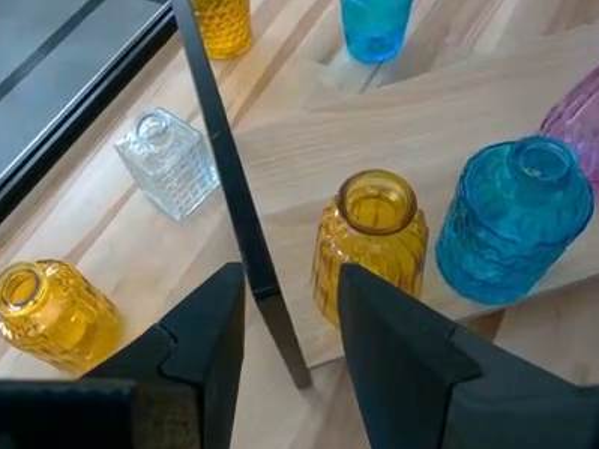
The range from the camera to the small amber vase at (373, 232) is 8.6 in.
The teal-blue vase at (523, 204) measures 2.5 in across.
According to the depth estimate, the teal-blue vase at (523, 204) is 9.0 in from the camera.
